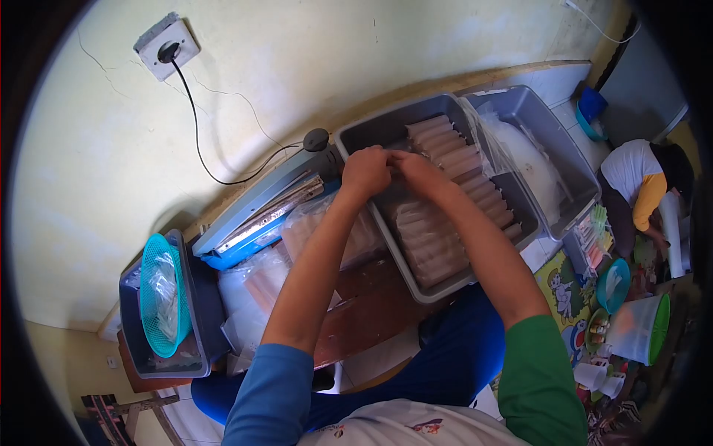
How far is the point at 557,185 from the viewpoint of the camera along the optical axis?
0.462 m

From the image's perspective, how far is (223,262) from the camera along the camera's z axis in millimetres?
496

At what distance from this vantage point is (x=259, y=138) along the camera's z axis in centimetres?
44.1

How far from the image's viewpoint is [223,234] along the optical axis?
1.462ft

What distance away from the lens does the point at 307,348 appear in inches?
10.96

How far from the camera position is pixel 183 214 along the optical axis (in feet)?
1.578

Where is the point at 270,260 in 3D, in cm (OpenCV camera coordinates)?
(-21.6, 6.8, 52.0)

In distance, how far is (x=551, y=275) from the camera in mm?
676

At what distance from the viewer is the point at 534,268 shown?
2.301 ft

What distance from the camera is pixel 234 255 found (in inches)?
19.90

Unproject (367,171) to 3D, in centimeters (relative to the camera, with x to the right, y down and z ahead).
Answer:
(1.3, -9.8, 36.2)

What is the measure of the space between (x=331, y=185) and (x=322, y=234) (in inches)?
6.59

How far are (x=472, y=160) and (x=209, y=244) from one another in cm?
61.6

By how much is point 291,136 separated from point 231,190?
0.709ft

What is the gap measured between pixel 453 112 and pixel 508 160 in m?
0.188

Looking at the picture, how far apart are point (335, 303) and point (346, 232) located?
0.644 feet

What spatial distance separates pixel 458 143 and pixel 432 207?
7.00 inches

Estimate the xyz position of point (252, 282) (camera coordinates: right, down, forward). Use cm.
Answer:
(-26.1, 12.4, 50.4)
